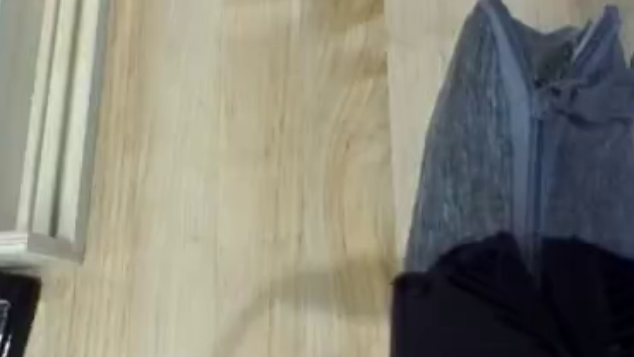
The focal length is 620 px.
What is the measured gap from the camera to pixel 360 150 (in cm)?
31.2

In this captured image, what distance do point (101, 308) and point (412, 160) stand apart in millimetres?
173

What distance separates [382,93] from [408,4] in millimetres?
51

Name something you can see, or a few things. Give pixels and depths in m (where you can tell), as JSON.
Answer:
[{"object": "grey bag", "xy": [530, 129]}, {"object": "table", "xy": [266, 232], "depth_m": 0.313}, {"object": "white wooden organiser", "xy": [26, 93], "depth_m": 0.353}]

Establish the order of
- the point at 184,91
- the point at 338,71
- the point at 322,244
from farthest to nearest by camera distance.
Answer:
the point at 184,91 → the point at 338,71 → the point at 322,244

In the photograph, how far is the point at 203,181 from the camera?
0.330 metres

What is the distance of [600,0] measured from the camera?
0.981 ft

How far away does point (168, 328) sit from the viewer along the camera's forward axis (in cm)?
31.3

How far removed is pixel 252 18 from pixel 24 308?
0.191 meters

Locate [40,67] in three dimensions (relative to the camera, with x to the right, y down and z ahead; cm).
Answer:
(-15.0, -6.0, 36.1)

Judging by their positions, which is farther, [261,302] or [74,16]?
[74,16]

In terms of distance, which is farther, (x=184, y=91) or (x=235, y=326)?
(x=184, y=91)

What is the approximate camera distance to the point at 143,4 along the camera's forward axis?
1.223ft

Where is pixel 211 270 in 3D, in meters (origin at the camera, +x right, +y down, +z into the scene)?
(-0.052, 0.046, 0.315)

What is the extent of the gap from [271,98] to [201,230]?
0.077 m

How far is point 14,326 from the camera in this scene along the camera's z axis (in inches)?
12.84

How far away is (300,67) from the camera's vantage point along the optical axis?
0.334 meters

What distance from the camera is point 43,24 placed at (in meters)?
0.369
